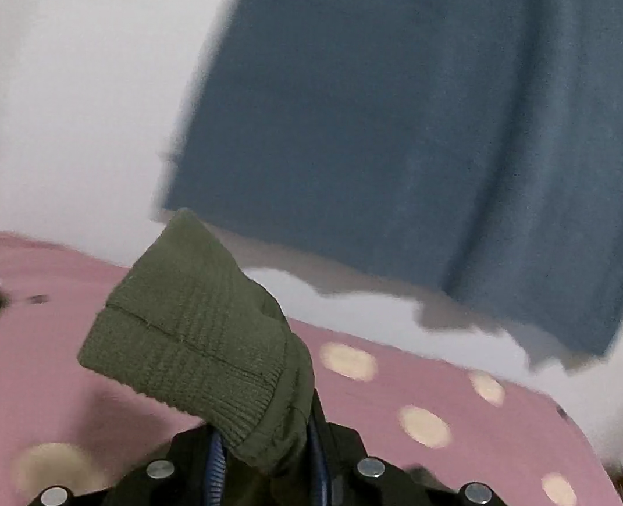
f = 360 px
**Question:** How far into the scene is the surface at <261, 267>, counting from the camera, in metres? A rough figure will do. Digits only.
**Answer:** 0.90

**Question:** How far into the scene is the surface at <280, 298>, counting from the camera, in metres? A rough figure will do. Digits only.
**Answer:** 0.92

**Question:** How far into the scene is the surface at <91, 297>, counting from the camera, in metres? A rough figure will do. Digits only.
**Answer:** 0.57

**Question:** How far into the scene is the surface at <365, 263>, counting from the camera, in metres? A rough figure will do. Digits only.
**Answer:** 0.82

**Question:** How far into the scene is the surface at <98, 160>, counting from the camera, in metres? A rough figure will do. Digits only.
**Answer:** 0.79

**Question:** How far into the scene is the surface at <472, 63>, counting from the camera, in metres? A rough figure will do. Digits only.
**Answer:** 0.71

